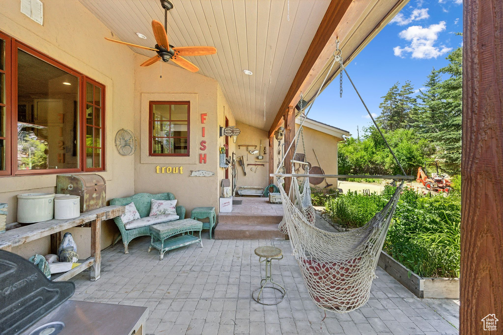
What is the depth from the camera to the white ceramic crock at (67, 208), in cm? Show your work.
Opposite edges: (54, 207), (80, 207)
Actual size parallel to the image plane ≈ 27.2 cm
Apparent size = 80 - 54 = 26 px
Focal length ≈ 230 px
Depth = focal length · actual size / apparent size = 230 · 27.2 / 26 = 240.6 cm
